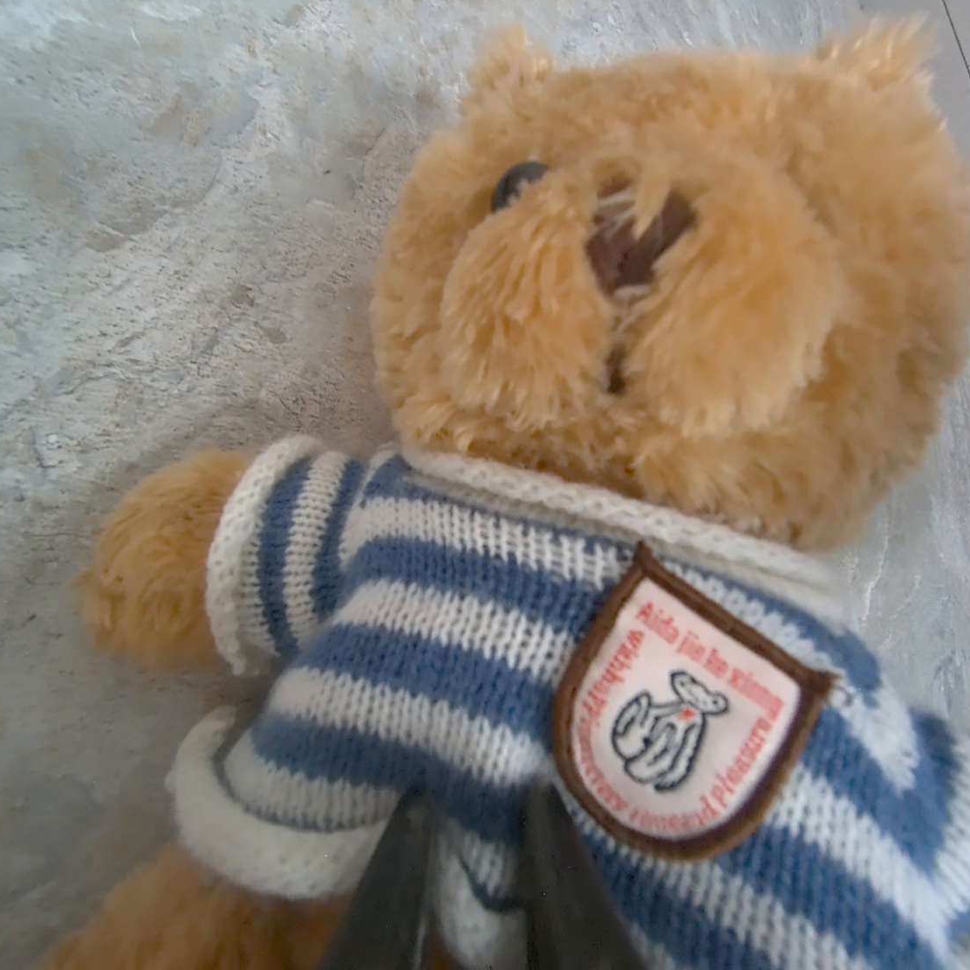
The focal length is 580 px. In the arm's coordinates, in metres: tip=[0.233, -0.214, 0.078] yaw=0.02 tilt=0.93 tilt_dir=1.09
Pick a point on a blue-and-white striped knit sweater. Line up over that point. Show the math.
Blue-and-white striped knit sweater: at (420, 575)
Spot straight below the gripper: (471, 819)
Error right in the picture ≈ -0.012 m
Error up in the picture ≈ 0.035 m
Picture right, in the arm's axes = (cos(yaw), sin(yaw)) = (cos(0.02), sin(0.02)) = (1.000, 0.020)
Picture up, in the arm's axes = (-sin(yaw), cos(yaw)) = (-0.020, 1.000)
Move = error right × picture right + error up × picture up = -0.012 × (1.000, 0.020) + 0.035 × (-0.020, 1.000) = (-0.013, 0.035) m
Goal = tip + move = (0.233, -0.214) + (-0.013, 0.035) = (0.220, -0.179) m
Length of the move = √((-0.013)² + 0.035²) = 0.037 m
Lined up before moving (within 0.02 m)? 0.037 ≥ 0.02, so no
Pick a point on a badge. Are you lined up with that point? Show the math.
Badge: at (688, 710)
Spot straight below the gripper: (471, 819)
Error right in the picture ≈ 0.017 m
Error up in the picture ≈ 0.016 m
Picture right, in the arm's axes = (cos(yaw), sin(yaw)) = (cos(0.02), sin(0.02)) = (1.000, 0.020)
Picture up, in the arm's axes = (-sin(yaw), cos(yaw)) = (-0.020, 1.000)
Move = error right × picture right + error up × picture up = 0.017 × (1.000, 0.020) + 0.016 × (-0.020, 1.000) = (0.017, 0.016) m
Goal = tip + move = (0.233, -0.214) + (0.017, 0.016) = (0.250, -0.198) m
Length of the move = √(0.017² + 0.016²) = 0.023 m
Lined up (within 0.02 m)? 0.023 ≥ 0.02, so no
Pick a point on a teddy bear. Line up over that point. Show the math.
Teddy bear: at (682, 269)
Spot straight below the gripper: (471, 819)
Error right in the picture ≈ 0.008 m
Error up in the picture ≈ 0.073 m
Picture right, in the arm's axes = (cos(yaw), sin(yaw)) = (cos(0.02), sin(0.02)) = (1.000, 0.020)
Picture up, in the arm's axes = (-sin(yaw), cos(yaw)) = (-0.020, 1.000)
Move = error right × picture right + error up × picture up = 0.008 × (1.000, 0.020) + 0.073 × (-0.020, 1.000) = (0.007, 0.073) m
Goal = tip + move = (0.233, -0.214) + (0.007, 0.073) = (0.240, -0.141) m
Length of the move = √(0.007² + 0.073²) = 0.073 m
Lined up before moving (within 0.02 m)? 0.073 ≥ 0.02, so no
